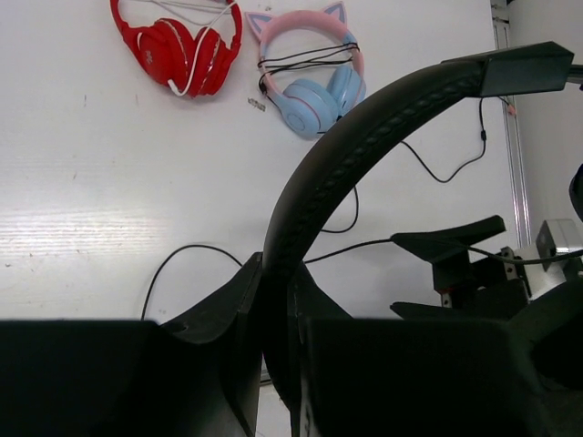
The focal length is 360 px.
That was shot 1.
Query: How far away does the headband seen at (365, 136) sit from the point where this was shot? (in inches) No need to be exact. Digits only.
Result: 4
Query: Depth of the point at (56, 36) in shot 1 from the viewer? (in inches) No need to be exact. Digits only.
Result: 18
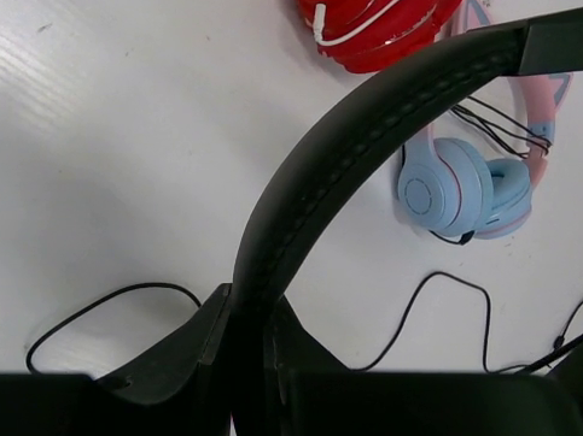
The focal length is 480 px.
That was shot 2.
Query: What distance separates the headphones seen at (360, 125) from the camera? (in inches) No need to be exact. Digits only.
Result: 4
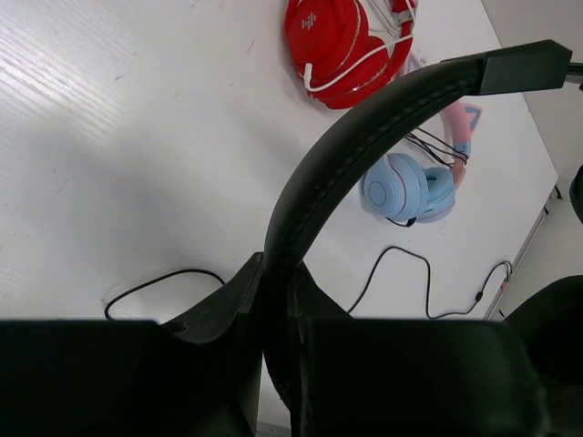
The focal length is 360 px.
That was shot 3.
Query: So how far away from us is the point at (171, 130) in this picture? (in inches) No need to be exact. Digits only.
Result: 14
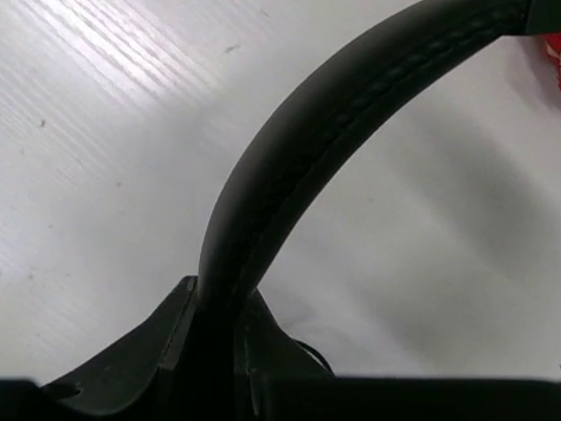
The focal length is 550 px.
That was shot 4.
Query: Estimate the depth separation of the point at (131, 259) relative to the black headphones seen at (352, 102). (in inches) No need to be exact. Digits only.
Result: 8
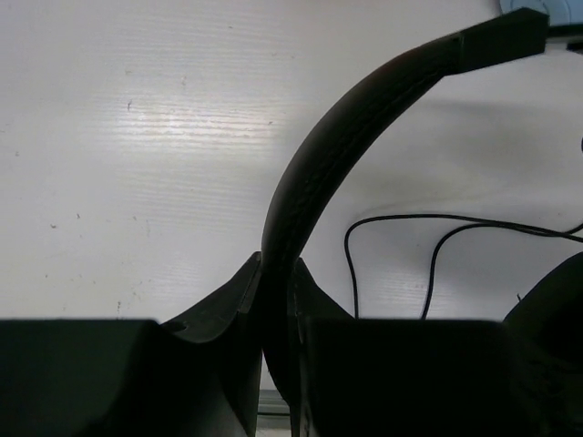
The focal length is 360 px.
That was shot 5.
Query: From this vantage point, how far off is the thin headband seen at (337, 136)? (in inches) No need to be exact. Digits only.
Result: 4
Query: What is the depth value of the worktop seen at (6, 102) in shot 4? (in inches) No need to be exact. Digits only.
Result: 11
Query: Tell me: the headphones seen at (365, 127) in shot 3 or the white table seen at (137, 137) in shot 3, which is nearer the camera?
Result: headphones
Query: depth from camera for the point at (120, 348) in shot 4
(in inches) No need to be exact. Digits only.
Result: 4
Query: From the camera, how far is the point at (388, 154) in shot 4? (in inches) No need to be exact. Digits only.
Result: 13
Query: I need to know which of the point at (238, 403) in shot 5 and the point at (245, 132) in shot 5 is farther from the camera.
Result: point at (245, 132) in shot 5
